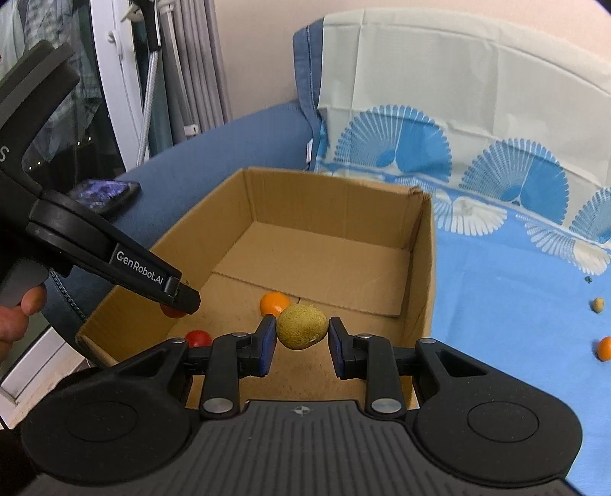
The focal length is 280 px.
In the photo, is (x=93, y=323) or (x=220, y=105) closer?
(x=93, y=323)

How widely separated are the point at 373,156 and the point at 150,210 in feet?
1.585

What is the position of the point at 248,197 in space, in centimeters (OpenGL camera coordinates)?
(-8.9, 9.5, -45.4)

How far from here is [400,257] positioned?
1.307 ft

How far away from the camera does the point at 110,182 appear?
0.342 m

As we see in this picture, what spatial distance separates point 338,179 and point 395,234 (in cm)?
11.4

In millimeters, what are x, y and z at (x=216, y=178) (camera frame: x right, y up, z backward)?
(-133, 120, -419)

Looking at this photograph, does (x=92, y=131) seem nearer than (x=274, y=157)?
No

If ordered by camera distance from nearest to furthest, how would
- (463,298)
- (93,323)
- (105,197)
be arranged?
(93,323), (105,197), (463,298)

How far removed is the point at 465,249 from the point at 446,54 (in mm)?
405

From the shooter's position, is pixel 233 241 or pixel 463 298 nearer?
pixel 463 298

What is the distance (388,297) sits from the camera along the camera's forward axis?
1.130 feet

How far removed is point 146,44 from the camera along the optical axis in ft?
1.988

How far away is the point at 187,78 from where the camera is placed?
753 millimetres

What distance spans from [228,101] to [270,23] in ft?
1.175

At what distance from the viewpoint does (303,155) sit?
612mm

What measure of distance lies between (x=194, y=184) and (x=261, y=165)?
146mm

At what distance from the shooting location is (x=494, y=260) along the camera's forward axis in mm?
407

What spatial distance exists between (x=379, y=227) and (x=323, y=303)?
14.2 cm

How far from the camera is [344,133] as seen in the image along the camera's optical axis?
1.999 feet

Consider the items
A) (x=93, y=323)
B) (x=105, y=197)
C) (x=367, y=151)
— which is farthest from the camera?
(x=367, y=151)

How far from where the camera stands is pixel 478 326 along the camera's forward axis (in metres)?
0.326

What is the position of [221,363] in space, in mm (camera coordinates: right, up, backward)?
(-24, -32, -78)
